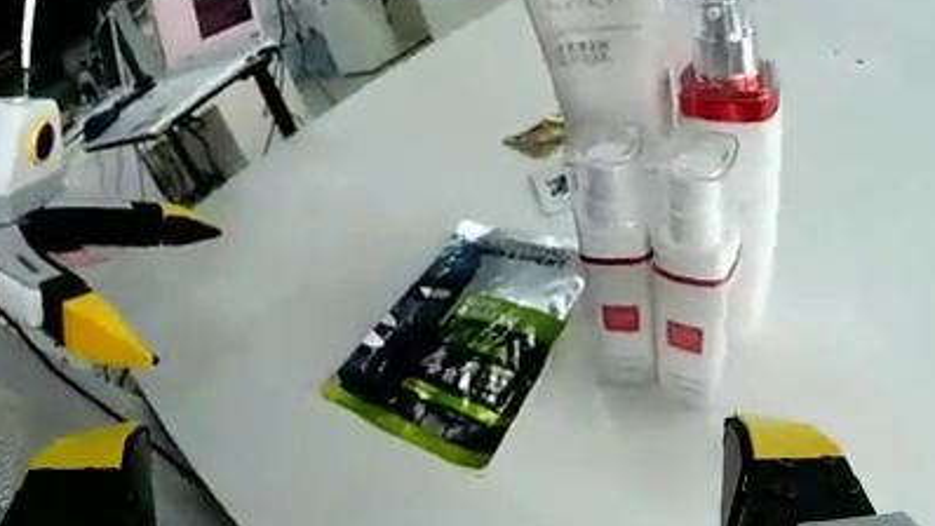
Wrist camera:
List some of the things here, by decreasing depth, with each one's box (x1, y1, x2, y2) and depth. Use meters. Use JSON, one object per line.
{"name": "green black foil packet", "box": [322, 221, 583, 470], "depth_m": 0.257}
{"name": "white squeeze tube", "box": [571, 124, 655, 387], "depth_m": 0.162}
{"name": "white squeeze tube", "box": [653, 134, 740, 406], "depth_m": 0.140}

